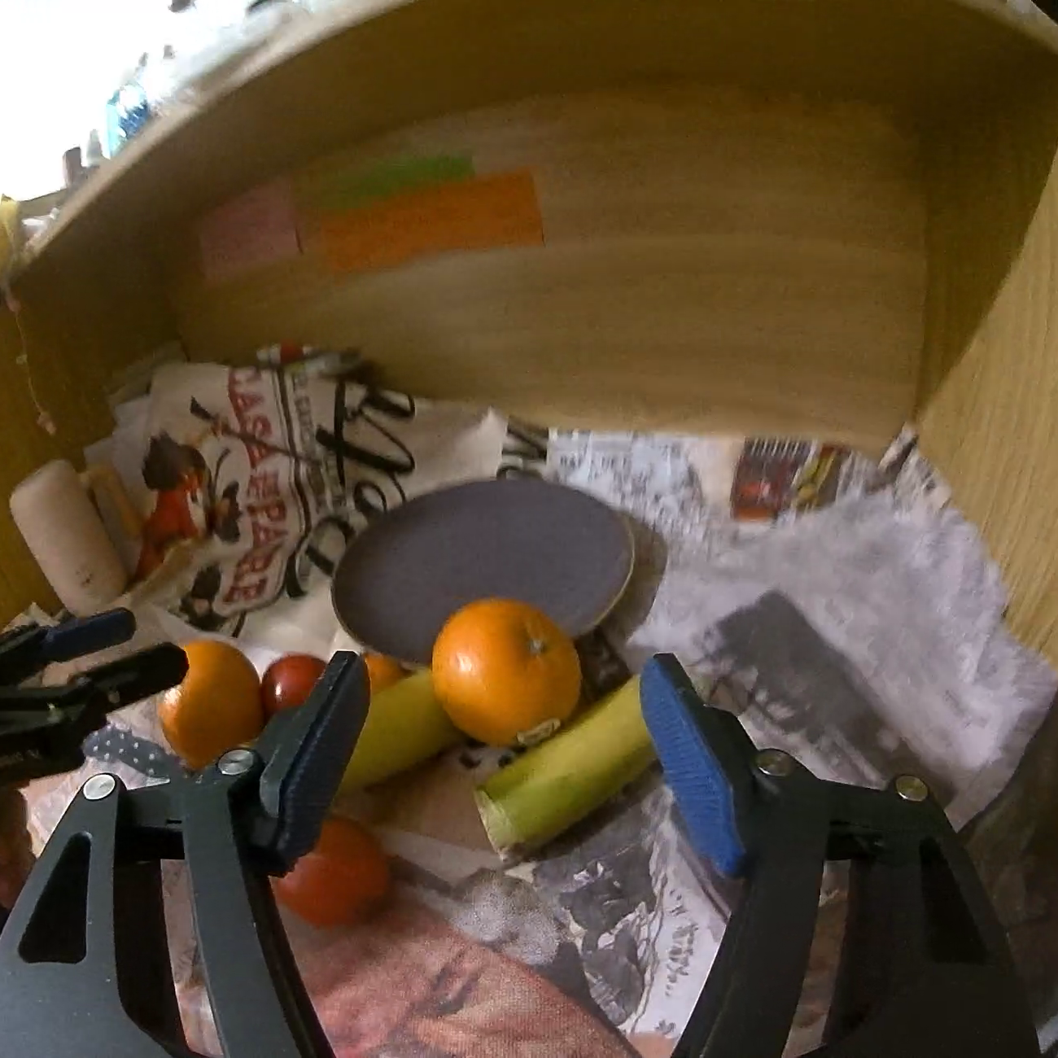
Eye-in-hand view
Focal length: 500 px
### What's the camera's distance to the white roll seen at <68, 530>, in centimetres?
Its depth is about 33.6 centimetres.

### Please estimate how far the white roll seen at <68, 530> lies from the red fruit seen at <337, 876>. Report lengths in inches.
Estimated: 16.3 inches.

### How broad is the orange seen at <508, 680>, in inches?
It's about 2.5 inches across.

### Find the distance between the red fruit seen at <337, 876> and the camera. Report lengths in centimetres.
Looks like 14.1 centimetres.

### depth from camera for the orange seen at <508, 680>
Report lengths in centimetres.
About 18.3 centimetres from the camera.

